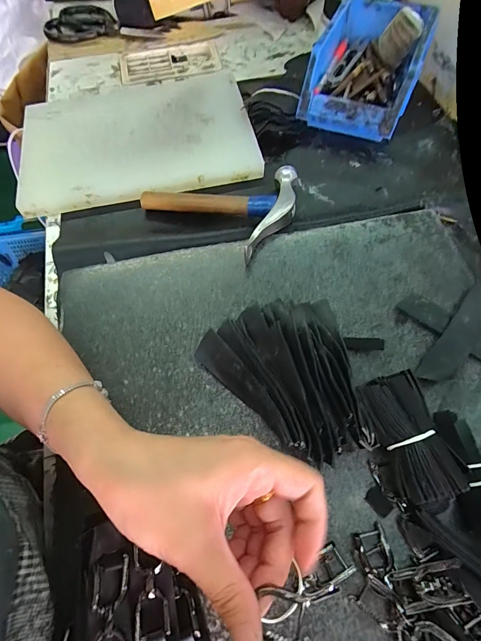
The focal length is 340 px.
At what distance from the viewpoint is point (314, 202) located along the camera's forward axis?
16.40 inches

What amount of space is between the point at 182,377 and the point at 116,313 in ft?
0.31

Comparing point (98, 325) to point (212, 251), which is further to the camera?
point (212, 251)

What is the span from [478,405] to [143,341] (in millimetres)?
293

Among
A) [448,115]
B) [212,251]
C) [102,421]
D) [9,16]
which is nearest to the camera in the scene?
[102,421]

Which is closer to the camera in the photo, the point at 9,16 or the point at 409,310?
the point at 409,310

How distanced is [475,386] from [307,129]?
0.36 meters

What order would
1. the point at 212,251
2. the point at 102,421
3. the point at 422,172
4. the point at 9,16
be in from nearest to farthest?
the point at 102,421, the point at 212,251, the point at 422,172, the point at 9,16

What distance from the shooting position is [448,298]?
1.070ft

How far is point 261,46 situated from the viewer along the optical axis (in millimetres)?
548

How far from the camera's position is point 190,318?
324 mm

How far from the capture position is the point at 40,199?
398mm

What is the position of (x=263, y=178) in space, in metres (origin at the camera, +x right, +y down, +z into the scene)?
(0.027, -0.171, 0.433)

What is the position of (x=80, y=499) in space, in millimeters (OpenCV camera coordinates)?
(-125, 140, 248)

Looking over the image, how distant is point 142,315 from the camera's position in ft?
1.07

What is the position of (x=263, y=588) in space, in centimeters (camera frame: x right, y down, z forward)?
(1.1, 13.7, 16.2)

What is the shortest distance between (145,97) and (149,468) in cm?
50.4

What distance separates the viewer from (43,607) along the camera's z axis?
0.19m

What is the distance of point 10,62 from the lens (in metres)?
0.83

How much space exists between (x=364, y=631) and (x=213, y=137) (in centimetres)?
50.5

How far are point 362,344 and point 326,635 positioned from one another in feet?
0.70

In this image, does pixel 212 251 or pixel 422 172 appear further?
pixel 422 172

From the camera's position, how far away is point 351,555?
228 millimetres
